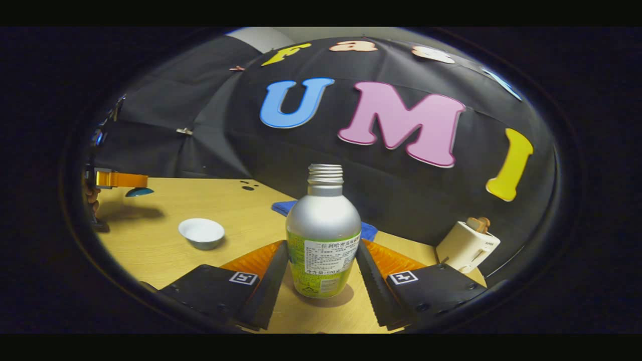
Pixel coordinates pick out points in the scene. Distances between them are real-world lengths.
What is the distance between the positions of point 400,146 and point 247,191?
1.868 ft

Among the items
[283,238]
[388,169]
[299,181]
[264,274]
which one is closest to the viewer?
[264,274]

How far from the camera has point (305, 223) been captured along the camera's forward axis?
0.109 meters

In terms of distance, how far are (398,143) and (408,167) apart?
0.086 metres

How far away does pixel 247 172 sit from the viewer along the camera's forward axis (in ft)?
2.199

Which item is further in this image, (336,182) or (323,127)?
(323,127)

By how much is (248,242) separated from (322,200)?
9.08 inches

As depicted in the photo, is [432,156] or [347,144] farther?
[347,144]

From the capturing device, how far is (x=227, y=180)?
23.06 inches

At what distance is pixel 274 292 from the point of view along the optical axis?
77 mm

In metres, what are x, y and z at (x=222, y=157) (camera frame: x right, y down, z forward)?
(-0.467, -0.188, 0.584)

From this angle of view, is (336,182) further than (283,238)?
No

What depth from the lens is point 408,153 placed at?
38.4 centimetres

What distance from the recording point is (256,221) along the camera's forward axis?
1.152ft

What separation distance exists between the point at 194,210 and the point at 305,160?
0.429 meters

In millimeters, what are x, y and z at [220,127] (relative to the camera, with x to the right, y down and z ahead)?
(-464, -341, 504)

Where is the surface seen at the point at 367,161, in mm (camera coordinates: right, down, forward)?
(146, -111, 451)

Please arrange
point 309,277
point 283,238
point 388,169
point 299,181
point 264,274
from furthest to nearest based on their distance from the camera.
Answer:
point 299,181, point 388,169, point 283,238, point 309,277, point 264,274

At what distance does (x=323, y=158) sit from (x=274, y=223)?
0.297 meters

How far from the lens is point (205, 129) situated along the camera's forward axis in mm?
469

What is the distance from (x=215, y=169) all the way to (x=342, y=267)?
751mm

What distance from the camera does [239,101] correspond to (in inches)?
18.65

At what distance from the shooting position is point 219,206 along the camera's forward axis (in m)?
0.354
